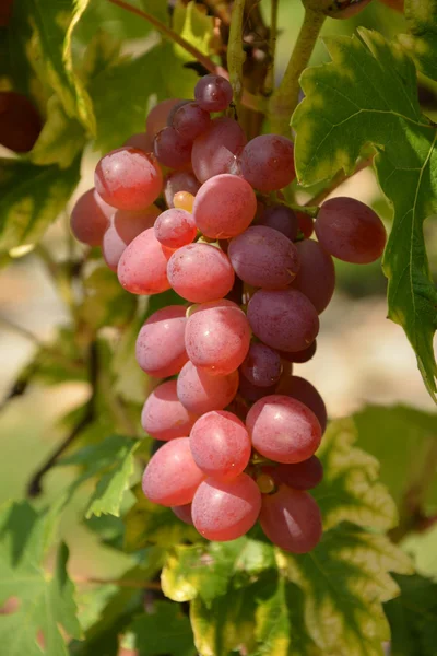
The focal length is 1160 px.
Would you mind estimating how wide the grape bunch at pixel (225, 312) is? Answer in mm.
87 millimetres wide.

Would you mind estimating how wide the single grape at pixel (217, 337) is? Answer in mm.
22 millimetres wide.

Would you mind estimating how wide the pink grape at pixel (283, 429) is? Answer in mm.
22 millimetres wide.

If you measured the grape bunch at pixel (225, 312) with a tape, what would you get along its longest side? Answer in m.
0.162 metres, roughly.

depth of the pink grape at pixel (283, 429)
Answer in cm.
39.0 centimetres from the camera.

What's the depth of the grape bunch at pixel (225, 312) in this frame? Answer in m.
Close to 0.394 metres.

